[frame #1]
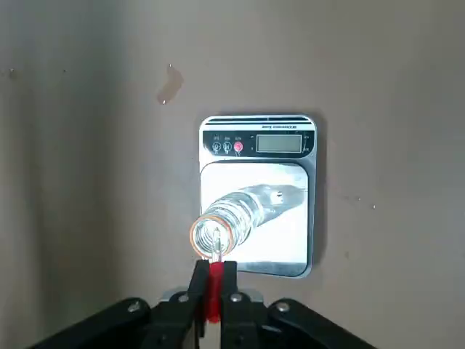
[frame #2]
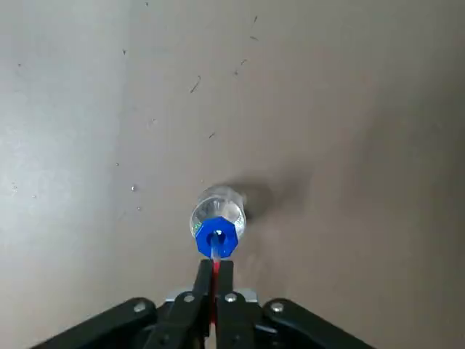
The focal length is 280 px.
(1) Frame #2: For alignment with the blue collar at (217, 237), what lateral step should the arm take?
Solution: Left: 0.006m.
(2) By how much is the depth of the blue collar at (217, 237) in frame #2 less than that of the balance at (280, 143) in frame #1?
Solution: 0.103m.
